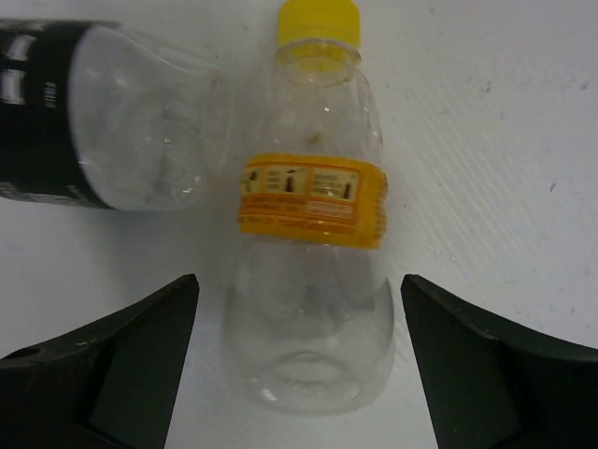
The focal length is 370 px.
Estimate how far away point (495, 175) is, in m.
0.18
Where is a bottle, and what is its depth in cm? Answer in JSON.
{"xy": [308, 346], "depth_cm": 17.8}
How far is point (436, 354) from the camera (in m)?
0.11
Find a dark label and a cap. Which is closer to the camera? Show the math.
Dark label: at (40, 170), depth ≈ 11.9 cm
Cap: at (304, 19), depth ≈ 14.1 cm
Depths: 11.9 < 14.1
Answer: dark label
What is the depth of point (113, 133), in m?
0.12
